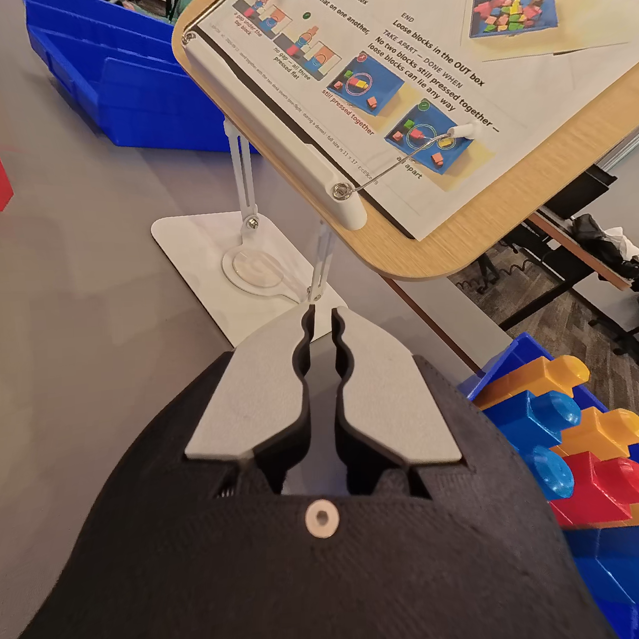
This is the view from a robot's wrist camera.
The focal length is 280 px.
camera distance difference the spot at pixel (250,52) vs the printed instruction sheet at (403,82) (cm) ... 3.8
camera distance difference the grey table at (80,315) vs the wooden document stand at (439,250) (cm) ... 7.0
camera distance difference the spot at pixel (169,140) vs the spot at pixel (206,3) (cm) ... 17.0
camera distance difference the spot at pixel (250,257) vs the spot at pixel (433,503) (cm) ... 29.5
